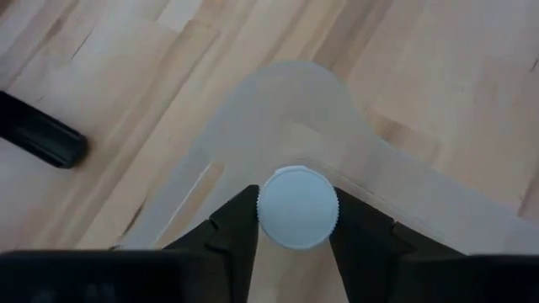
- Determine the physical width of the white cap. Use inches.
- 1.0 inches
